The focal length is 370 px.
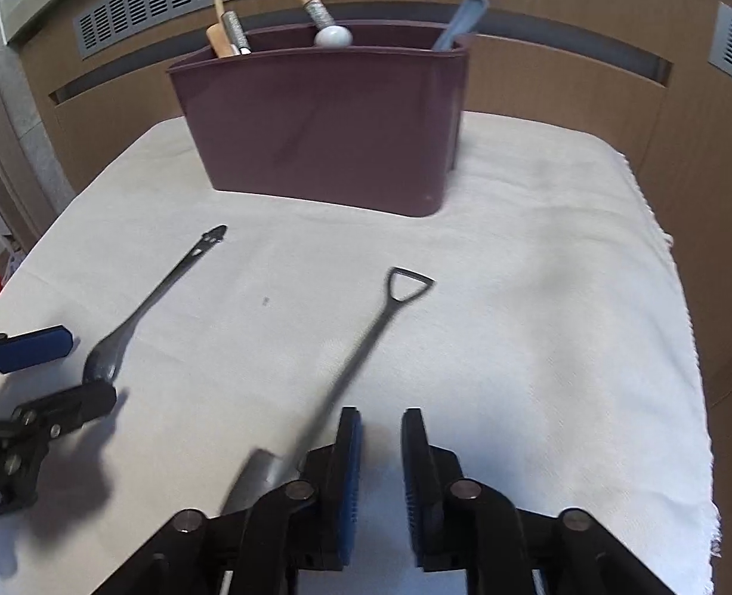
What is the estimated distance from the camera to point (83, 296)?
0.651 feet

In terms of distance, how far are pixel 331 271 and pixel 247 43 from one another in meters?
0.196

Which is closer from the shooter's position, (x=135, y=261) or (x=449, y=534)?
(x=449, y=534)

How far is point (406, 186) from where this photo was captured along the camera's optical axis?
0.204 metres

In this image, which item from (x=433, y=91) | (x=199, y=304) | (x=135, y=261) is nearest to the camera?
(x=433, y=91)

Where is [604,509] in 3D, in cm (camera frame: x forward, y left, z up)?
(10.0, -9.0, -7.9)

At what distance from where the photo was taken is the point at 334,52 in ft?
0.488

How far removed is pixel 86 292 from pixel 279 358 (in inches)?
6.49

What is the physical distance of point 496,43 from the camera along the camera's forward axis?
27.1 centimetres

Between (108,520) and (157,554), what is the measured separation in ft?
0.343

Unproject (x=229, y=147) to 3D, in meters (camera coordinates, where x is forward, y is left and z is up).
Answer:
(0.221, 0.091, 0.102)

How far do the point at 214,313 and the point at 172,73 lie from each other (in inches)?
6.31

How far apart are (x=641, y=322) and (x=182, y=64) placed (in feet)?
1.059

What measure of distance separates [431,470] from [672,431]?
0.125 meters

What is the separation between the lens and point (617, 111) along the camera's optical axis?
27.4 centimetres

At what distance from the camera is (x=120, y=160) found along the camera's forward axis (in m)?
0.343

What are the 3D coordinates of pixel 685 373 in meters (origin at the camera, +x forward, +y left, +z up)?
(0.131, -0.163, -0.035)

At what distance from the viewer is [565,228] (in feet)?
0.662

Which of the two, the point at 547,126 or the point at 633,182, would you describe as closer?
the point at 633,182

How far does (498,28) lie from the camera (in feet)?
0.864

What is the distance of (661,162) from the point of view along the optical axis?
0.288 meters

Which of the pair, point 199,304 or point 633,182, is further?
point 633,182

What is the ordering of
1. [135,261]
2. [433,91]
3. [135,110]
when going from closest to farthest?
[433,91] < [135,261] < [135,110]
